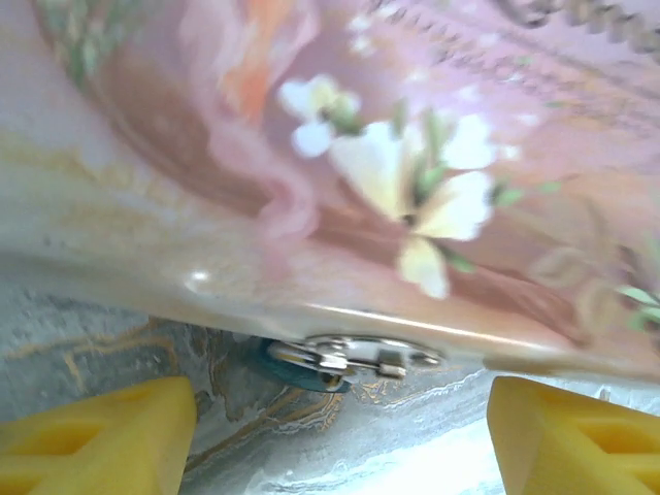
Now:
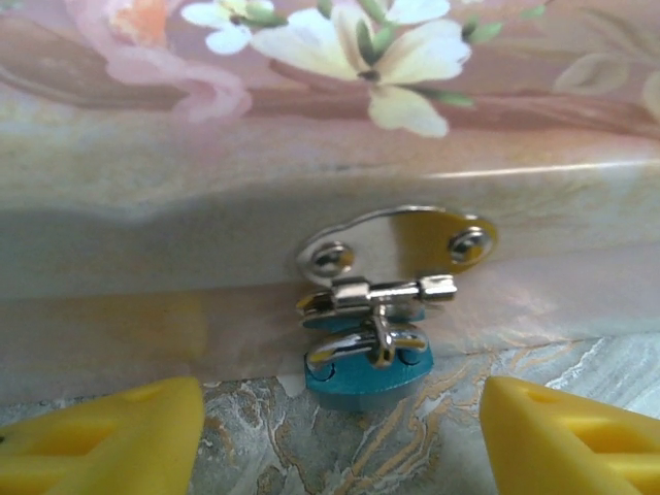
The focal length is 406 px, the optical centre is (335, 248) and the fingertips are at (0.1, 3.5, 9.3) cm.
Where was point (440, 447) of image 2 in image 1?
[338, 412]
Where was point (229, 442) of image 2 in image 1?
[175, 364]
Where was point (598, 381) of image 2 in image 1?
[469, 397]
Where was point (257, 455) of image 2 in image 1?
[195, 380]
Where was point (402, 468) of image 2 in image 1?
[304, 420]
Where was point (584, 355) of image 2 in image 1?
[468, 375]
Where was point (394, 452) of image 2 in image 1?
[303, 406]
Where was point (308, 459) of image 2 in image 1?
[235, 393]
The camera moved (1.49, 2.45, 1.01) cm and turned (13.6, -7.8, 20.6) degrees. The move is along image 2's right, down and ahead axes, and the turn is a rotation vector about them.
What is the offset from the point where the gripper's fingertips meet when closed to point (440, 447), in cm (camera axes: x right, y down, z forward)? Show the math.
Same point in image 1: (338, 412)
Lens distortion: small
Corrected for the turn = (338, 412) rotated by (-13.6, 7.8, -20.6) degrees = (483, 517)
Parallax in y = 517 − 447 = 70 px
Pixels from centre = 517 − 248 = 269 px
Depth = (focal length × move down − pixels from centre × move ahead) ÷ parallax = (406 × 2.45 − 269 × 1.01) ÷ 70 = (994.7 − 271.69) ÷ 70 = 723.01 ÷ 70 = 10.3 cm
Right of the camera = (x − centre x) × depth ÷ focal length = (440 − 335) × 10.3 ÷ 406 = 2.7 cm
Down from the camera = (y − centre y) × depth ÷ focal length = (447 − 248) × 10.3 ÷ 406 = 5.0 cm
Offset = (right, down, depth) − fingertips = (2.7, 5.0, 10.3) − (0.1, 3.5, 9.3) = (2.6, 1.5, 1.0) cm
Between the fingers? no
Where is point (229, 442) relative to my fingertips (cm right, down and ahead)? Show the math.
Same point in image 1: (175, 364)
Lens distortion: small
Corrected for the turn = (175, 364) rotated by (-13.6, 7.8, -20.6) degrees = (292, 515)
Parallax in y = 515 − 442 = 73 px
Pixels from centre = 515 − 248 = 267 px
Depth = (focal length × move down − pixels from centre × move ahead) ÷ parallax = (406 × 2.45 − 267 × 1.01) ÷ 73 = (994.7 − 269.67) ÷ 73 = 725.03 ÷ 73 = 9.9 cm
Right of the camera = (x − centre x) × depth ÷ focal length = (229 − 335) × 9.9 ÷ 406 = -2.6 cm
Down from the camera = (y − centre y) × depth ÷ focal length = (442 − 248) × 9.9 ÷ 406 = 4.7 cm
Offset = (right, down, depth) − fingertips = (-2.6, 4.7, 9.9) − (0.1, 3.5, 9.3) = (-2.7, 1.2, 0.6) cm
Between the fingers? maybe
